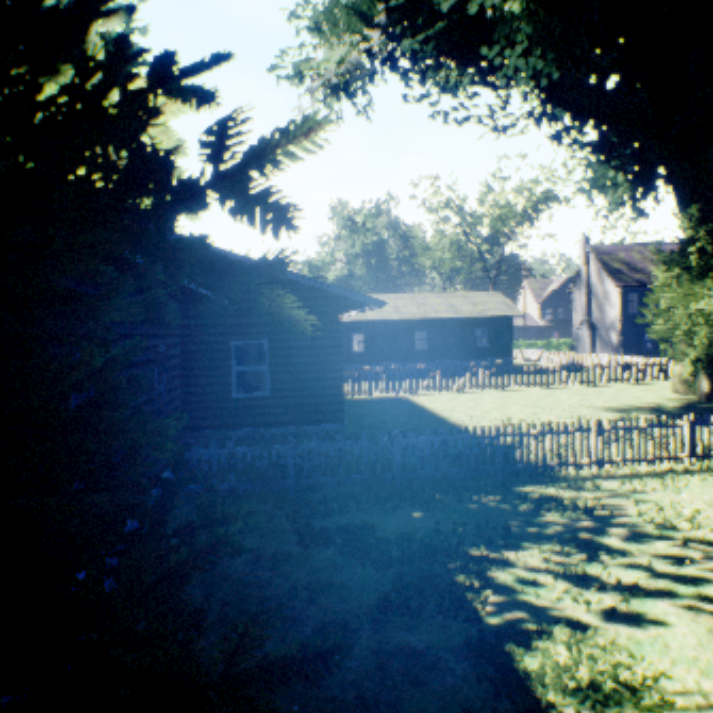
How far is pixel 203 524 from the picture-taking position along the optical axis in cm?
449

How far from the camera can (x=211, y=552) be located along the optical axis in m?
3.04

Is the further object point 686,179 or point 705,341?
point 686,179

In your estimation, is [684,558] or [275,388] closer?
[684,558]

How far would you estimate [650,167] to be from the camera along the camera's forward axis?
38.7 metres

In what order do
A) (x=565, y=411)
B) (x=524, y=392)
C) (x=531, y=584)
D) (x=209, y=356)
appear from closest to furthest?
1. (x=531, y=584)
2. (x=209, y=356)
3. (x=565, y=411)
4. (x=524, y=392)

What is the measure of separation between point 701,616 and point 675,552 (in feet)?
8.17

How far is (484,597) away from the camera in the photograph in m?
9.47

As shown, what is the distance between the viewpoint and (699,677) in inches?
283

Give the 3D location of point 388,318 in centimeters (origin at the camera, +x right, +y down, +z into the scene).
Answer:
(251, -312, 5235)

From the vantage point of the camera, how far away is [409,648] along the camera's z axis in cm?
820

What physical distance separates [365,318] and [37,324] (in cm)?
4965

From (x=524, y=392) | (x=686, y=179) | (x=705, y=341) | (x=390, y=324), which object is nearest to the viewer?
(x=705, y=341)

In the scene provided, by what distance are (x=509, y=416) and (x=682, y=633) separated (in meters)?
20.0

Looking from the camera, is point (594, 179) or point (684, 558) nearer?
point (684, 558)

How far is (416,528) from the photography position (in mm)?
12948

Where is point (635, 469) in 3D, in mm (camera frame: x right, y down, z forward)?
(7025, 2782, 17070)

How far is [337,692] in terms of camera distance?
7.31 meters

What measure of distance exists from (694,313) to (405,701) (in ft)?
64.1

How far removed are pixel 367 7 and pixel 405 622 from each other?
35.0 m

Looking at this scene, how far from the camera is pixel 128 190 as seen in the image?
2.48m

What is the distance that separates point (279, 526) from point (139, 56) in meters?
11.7

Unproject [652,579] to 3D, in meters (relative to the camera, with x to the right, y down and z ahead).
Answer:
(4.28, 3.19, 9.90)
